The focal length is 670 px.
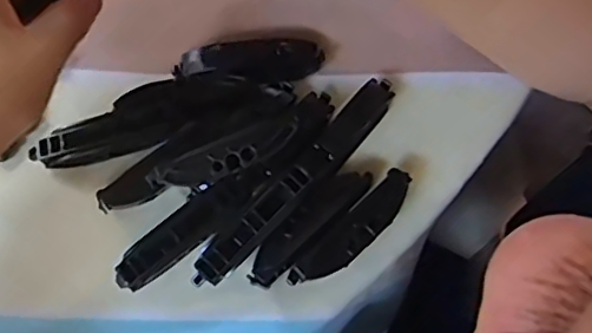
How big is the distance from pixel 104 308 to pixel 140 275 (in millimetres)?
27

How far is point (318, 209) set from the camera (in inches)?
13.57

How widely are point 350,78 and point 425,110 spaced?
1.74 inches

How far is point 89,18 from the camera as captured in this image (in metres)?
0.308

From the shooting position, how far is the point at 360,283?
1.142 ft

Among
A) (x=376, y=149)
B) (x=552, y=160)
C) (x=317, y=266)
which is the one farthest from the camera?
(x=552, y=160)

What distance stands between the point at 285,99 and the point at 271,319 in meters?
0.118

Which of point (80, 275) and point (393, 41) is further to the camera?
point (393, 41)

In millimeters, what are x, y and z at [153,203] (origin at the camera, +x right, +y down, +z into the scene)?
(-75, 20, 353)

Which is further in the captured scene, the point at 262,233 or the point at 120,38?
the point at 120,38

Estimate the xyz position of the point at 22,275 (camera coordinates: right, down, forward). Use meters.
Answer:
(-0.140, 0.056, 0.335)

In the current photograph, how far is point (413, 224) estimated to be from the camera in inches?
14.13

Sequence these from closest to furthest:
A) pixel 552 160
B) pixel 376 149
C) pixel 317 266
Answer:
pixel 317 266, pixel 376 149, pixel 552 160

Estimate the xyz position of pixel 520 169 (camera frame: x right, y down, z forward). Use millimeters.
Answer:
(221, 3, 682)

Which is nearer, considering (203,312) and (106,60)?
(203,312)

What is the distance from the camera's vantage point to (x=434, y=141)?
374 millimetres

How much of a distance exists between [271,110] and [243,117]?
0.051 ft

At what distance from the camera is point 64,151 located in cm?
34.8

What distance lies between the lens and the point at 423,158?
14.64 inches

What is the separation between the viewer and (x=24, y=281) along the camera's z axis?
33.5 centimetres

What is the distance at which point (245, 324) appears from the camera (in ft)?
1.094

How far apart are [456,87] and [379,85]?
0.146 feet

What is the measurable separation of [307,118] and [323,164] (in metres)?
0.030
